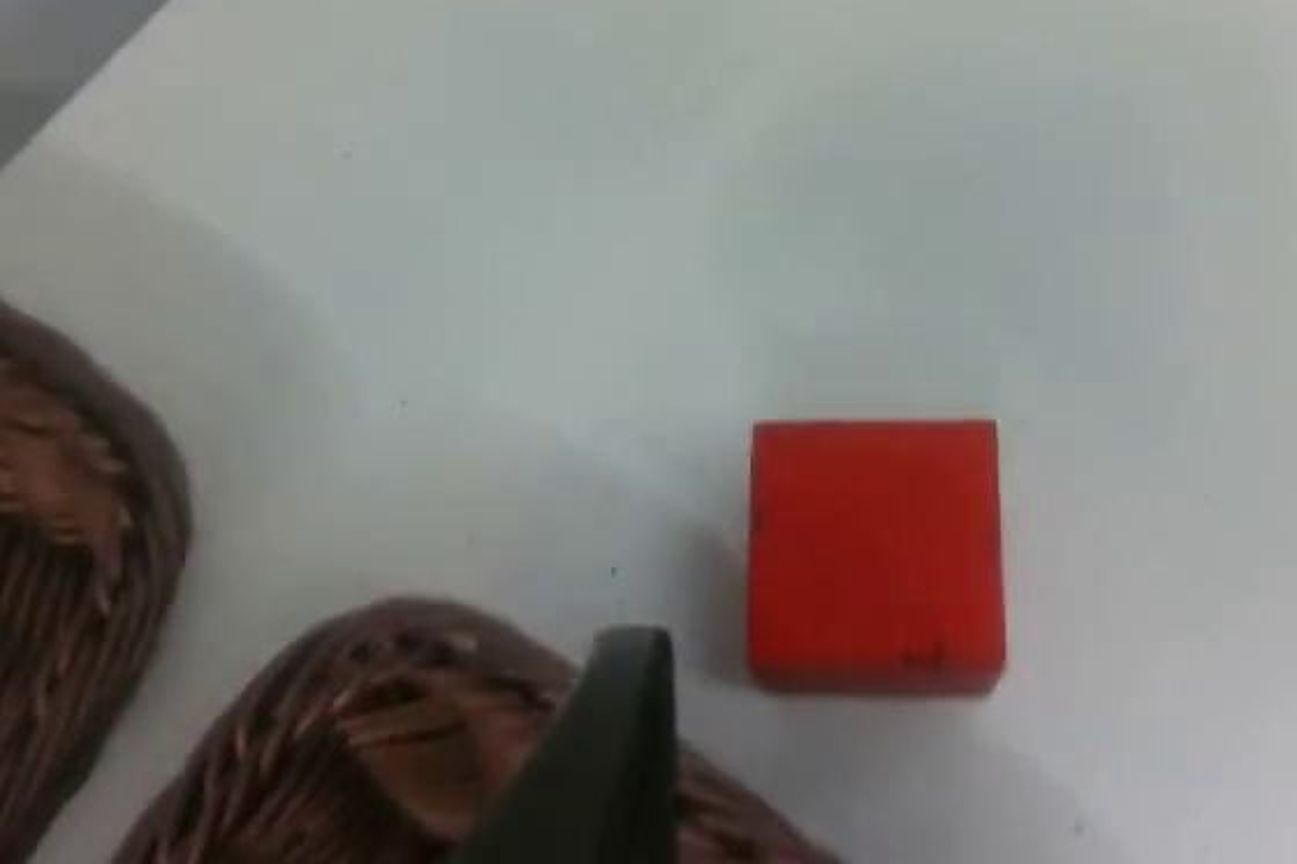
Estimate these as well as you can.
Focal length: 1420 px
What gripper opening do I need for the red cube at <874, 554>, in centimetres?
Best guess: 4.8 centimetres.
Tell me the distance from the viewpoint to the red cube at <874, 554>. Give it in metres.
About 0.269 metres from the camera.
